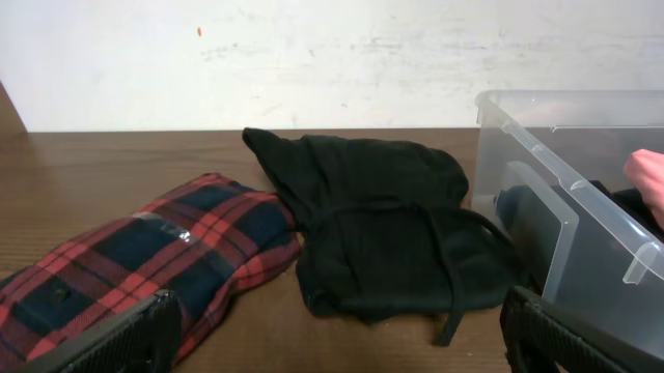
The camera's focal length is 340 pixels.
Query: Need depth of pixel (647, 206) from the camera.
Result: About 302 mm from the camera.
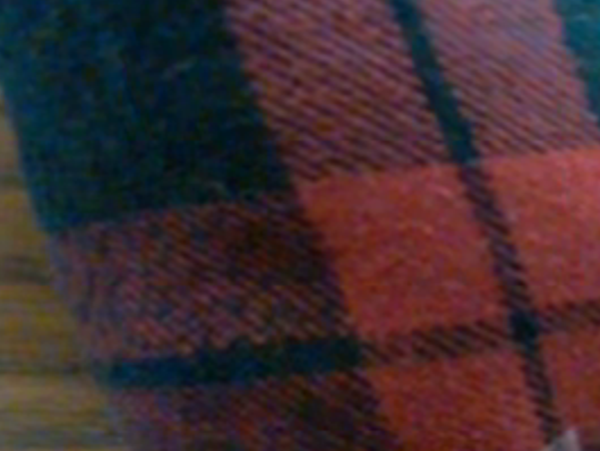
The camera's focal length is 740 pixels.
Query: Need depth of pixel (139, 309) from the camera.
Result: About 64 mm from the camera.
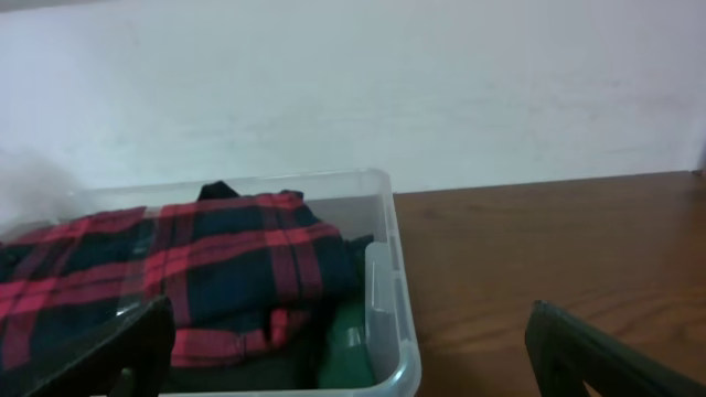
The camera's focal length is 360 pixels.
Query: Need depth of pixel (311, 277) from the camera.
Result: About 230 mm from the camera.
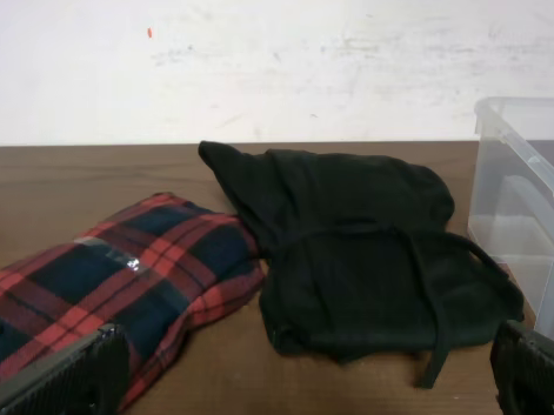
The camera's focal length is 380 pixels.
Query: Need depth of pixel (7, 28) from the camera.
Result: About 550 mm from the camera.
